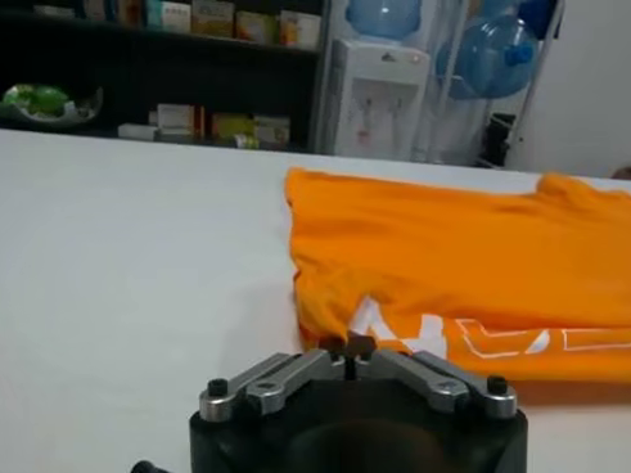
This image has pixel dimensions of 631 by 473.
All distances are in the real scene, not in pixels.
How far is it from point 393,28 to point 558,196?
3.738 ft

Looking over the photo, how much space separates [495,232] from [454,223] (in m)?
0.041

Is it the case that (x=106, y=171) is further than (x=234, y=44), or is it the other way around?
(x=234, y=44)

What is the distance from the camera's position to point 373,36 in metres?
1.471

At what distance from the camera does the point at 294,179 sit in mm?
471

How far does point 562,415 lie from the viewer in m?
0.233

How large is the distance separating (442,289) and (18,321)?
0.275 metres

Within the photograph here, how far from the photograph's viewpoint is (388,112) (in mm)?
1518

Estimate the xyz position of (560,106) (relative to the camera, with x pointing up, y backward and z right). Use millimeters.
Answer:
(616, -1963, 1161)

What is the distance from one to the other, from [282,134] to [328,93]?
25.2 centimetres

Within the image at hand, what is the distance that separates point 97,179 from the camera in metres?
0.429

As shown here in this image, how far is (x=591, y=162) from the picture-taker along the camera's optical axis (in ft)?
6.953

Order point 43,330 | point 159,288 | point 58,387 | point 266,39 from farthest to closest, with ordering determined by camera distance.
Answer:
point 266,39 > point 159,288 > point 43,330 > point 58,387

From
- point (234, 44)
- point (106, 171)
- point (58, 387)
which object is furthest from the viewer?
point (234, 44)

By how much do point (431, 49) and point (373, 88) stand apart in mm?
478

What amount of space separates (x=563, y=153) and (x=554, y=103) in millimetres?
273

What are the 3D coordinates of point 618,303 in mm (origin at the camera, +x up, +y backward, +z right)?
(-54, -328, 242)

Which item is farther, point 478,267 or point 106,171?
point 106,171

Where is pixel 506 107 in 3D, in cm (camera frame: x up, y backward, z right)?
(59.7, -193.1, 88.7)

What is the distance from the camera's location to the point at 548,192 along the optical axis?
0.538 m

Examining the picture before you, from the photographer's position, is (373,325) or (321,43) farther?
(321,43)

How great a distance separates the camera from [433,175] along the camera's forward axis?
0.562m

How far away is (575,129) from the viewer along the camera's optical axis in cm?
202.3
